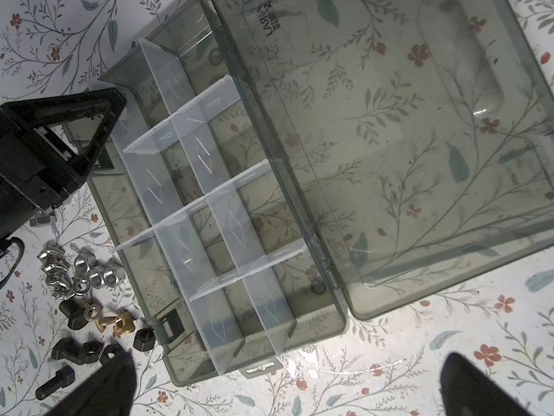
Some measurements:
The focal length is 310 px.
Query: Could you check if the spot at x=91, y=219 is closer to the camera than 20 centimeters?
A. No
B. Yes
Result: A. No
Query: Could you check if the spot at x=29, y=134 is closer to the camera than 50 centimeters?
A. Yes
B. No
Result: A. Yes
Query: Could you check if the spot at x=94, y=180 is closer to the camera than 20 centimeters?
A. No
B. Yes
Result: A. No
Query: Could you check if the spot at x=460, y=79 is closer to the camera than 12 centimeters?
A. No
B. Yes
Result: A. No
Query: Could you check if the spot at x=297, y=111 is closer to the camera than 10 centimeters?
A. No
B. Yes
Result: A. No
